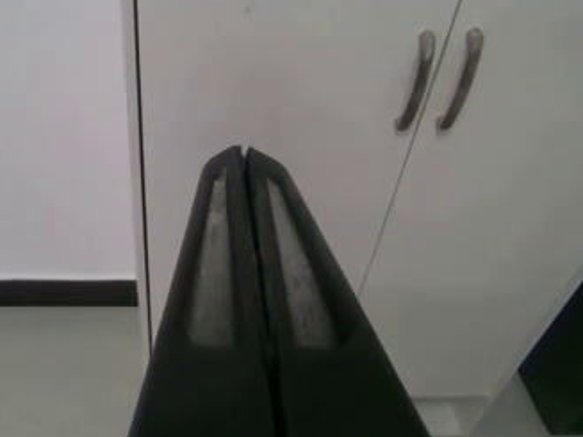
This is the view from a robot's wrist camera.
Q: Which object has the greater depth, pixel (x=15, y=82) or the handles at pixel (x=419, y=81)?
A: pixel (x=15, y=82)
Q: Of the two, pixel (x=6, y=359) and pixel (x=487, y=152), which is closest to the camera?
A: pixel (x=487, y=152)
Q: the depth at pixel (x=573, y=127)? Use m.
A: 0.564
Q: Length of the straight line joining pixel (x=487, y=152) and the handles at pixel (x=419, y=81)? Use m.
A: 0.124
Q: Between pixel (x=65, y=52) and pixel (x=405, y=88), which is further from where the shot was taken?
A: pixel (x=65, y=52)
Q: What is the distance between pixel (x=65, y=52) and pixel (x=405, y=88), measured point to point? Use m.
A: 0.443
